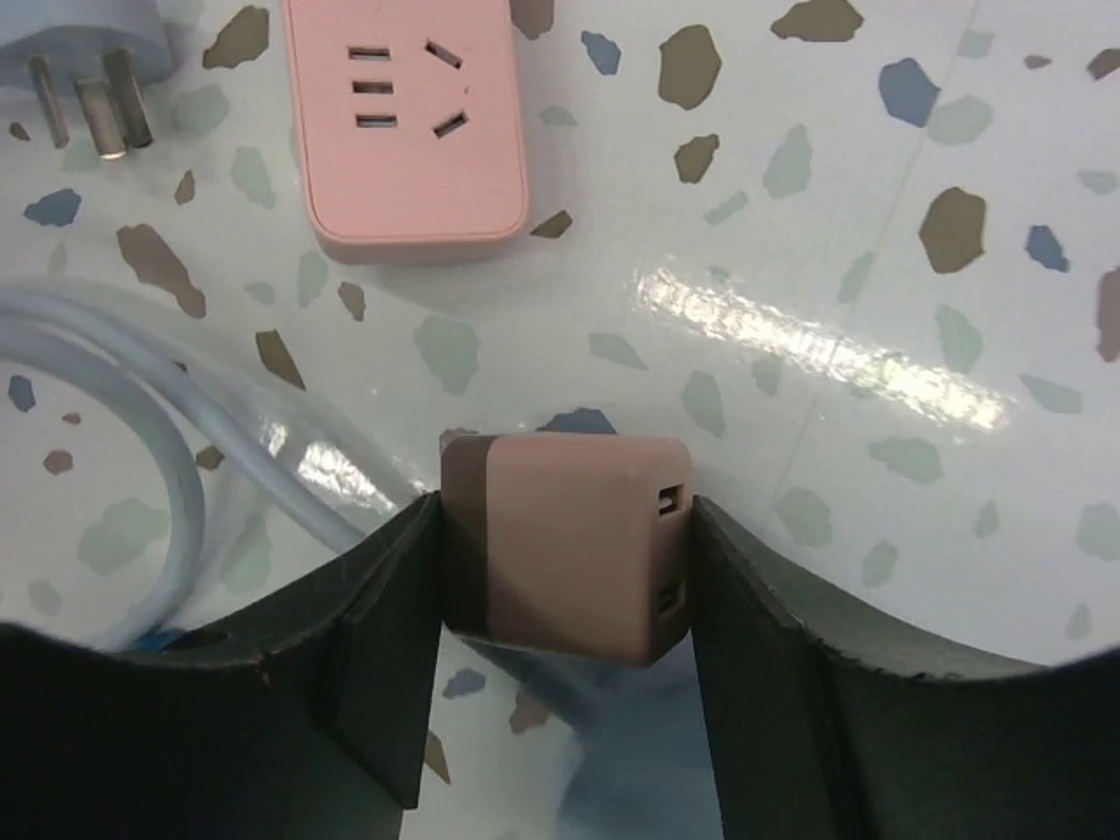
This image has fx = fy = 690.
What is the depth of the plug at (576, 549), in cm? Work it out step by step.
Physical size ~ 4.5 cm
Edge pixels: (448, 549), (688, 549)
Size in pixels = 688 - 448 = 240 px
Depth = focal length * physical size / size in pixels = 690 * 4.5 / 240 = 12.9 cm
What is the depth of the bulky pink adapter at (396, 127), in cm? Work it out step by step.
Physical size ~ 4.3 cm
Edge pixels: (298, 137), (521, 115)
Size in pixels = sqrt((521 - 298)**2 + (137 - 115)**2) = 224 px
Depth = focal length * physical size / size in pixels = 690 * 4.3 / 224 = 13.2 cm
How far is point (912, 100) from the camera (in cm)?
15.4
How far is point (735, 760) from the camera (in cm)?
10.1
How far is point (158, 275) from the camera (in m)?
0.17
